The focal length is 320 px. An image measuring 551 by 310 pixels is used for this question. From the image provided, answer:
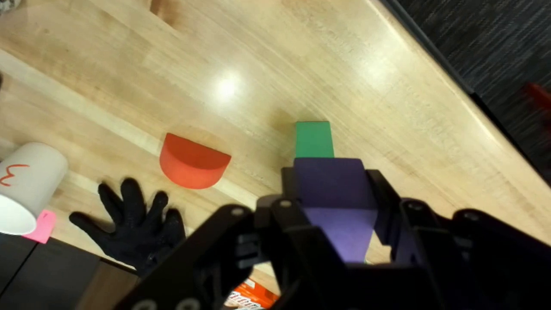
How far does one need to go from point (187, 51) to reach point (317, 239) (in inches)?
10.08

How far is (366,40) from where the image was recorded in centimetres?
28.2

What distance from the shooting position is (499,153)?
35.8cm

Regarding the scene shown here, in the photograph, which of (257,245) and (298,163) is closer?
(257,245)

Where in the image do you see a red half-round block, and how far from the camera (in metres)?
(194, 163), 0.352 metres

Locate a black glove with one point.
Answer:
(138, 228)

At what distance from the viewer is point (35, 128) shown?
1.231 feet

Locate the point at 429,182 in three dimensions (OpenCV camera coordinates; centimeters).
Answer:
(19.3, 3.5, 39.6)

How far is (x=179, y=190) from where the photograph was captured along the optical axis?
435mm

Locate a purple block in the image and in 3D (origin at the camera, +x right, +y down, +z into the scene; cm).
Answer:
(338, 183), at (3.1, 1.4, 15.5)

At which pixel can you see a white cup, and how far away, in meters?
(32, 185), 0.353 meters

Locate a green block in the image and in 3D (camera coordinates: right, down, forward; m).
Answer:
[314, 140], at (0.039, -0.015, 0.319)

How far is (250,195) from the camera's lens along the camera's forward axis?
43.5 centimetres

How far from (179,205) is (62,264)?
94.27 inches

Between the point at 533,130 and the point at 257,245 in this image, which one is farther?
the point at 533,130

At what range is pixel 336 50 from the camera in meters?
0.29

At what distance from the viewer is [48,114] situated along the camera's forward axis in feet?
1.18

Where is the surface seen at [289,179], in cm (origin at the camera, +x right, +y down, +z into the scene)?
(0.7, 1.1, 15.0)

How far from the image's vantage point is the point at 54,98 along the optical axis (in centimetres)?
34.5

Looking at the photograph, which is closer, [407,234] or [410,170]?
[407,234]

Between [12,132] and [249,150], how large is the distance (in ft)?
0.94

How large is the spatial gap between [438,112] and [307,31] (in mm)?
162
